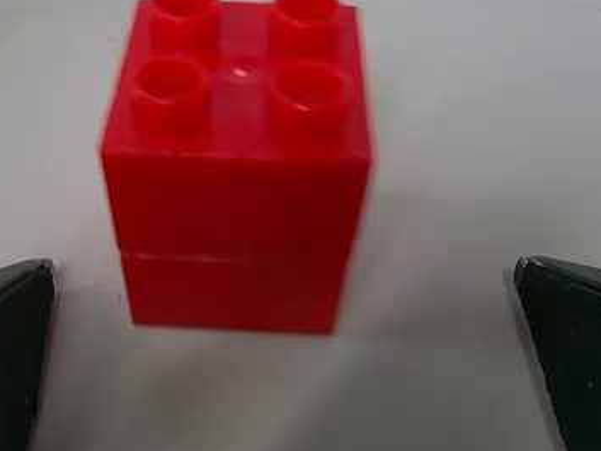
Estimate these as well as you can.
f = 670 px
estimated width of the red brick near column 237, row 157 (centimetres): 3.1
